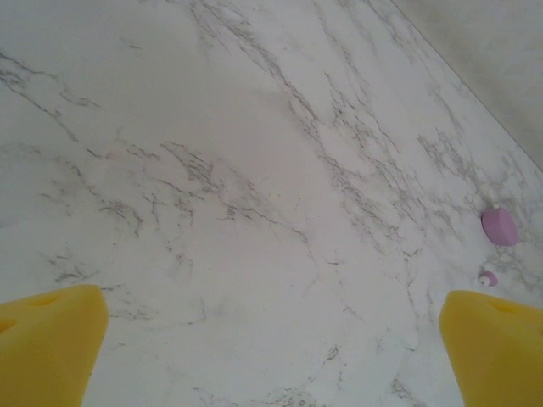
What's the depth to the marble tabletop located at column 254, row 170?
252 millimeters
what is distance of the spot at column 141, row 169 to the camera
202 millimeters
I'm trying to tell which is farther from the camera, the spot at column 427, row 336 or the spot at column 198, row 261.
The spot at column 427, row 336
How far into the scene is the spot at column 465, row 160, counting from the camera?
468 millimeters
Is the spot at column 428, row 101 nearer the camera than the spot at column 296, row 354 is?
No
What's the distance to the spot at column 274, row 387 from the camera position?
228 millimeters
